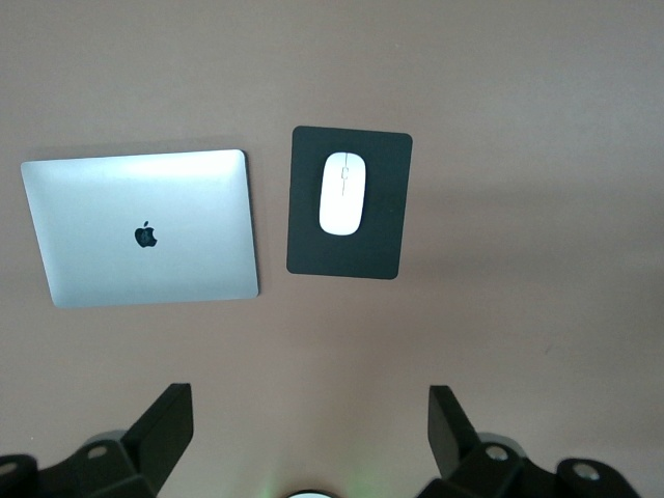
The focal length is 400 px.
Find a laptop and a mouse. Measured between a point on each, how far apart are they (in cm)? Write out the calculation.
Laptop: pixel (153, 227), depth ~ 56.7 cm
Mouse: pixel (344, 173), depth ~ 53.9 cm
Difference in the image plane ~ 28.0 cm
Depth difference = 56.7 - 53.9 = 2.8 cm
Distance = sqrt(difference in the image plane**2 + depth difference**2) = sqrt(28.0**2 + 2.8**2) = 28.1 cm
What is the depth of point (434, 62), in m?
0.529
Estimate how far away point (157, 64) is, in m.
0.522
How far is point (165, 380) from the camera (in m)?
0.633
